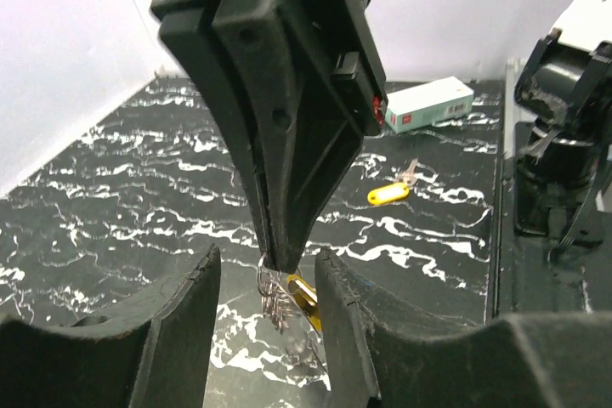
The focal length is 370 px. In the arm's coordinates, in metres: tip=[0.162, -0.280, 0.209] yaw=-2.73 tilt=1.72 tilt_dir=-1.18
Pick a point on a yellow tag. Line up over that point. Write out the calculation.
Yellow tag: at (390, 193)
Spot straight below the gripper: below the image
Gap right in the image ≈ 0.112 m
Gap up in the image ≈ 0.236 m
Image right, in the arm's axes = (cos(yaw), sin(yaw)) = (cos(-2.73), sin(-2.73)) = (-0.916, -0.400)
Image up, in the arm's axes = (-sin(yaw), cos(yaw)) = (0.400, -0.916)
Move = gap right * image right + gap up * image up = 0.112 * (-0.916, -0.400) + 0.236 * (0.400, -0.916) = (-0.008, -0.261) m
New position = tip + move = (0.162, -0.280) + (-0.008, -0.261) = (0.154, -0.541) m
Length of the move = sqrt((-0.008)^2 + (-0.261)^2) = 0.261 m
Lined up before the move (within 0.02 m)? 0.261 >= 0.02, so no
